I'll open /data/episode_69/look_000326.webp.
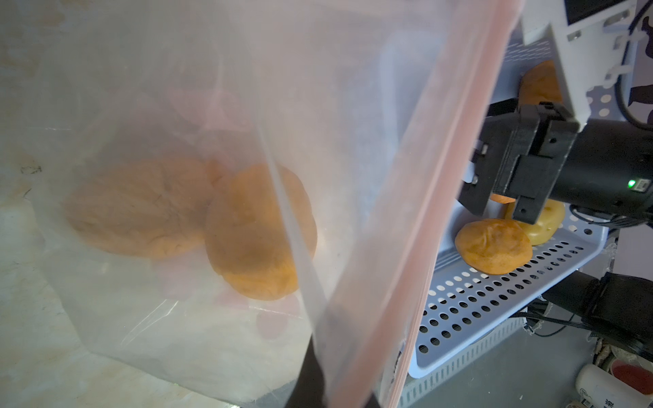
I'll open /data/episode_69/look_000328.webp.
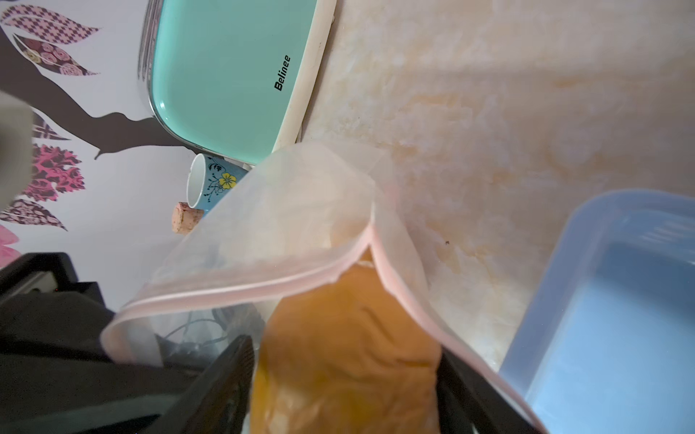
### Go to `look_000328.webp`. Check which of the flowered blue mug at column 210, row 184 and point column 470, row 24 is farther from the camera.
flowered blue mug at column 210, row 184

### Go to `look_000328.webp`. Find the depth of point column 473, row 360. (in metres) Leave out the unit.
0.076

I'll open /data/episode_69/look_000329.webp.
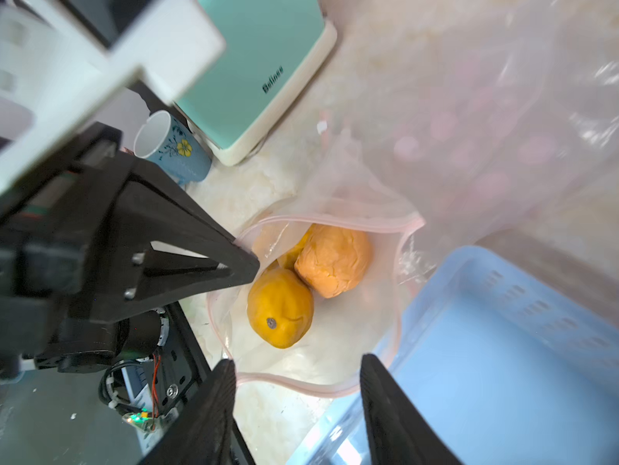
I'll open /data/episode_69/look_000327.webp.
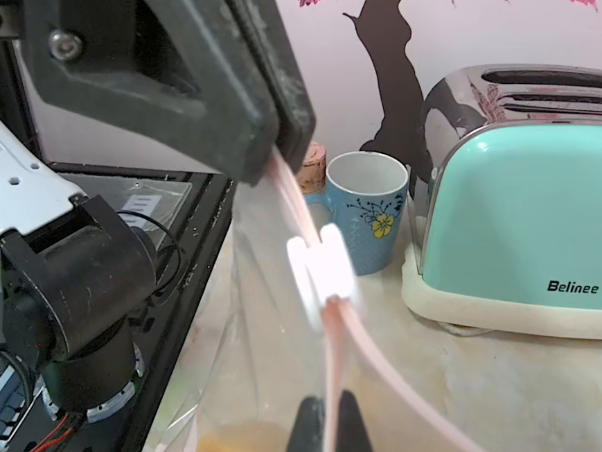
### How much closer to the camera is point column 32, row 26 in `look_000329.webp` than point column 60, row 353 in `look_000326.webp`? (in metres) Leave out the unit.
0.092

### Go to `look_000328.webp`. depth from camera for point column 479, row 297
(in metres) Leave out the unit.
0.190

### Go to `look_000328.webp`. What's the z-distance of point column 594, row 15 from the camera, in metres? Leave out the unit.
0.165

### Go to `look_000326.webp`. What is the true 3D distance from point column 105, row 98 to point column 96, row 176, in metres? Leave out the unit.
0.049

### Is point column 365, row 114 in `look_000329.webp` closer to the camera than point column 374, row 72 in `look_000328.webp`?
No.

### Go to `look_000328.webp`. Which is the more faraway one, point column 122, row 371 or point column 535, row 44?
point column 535, row 44

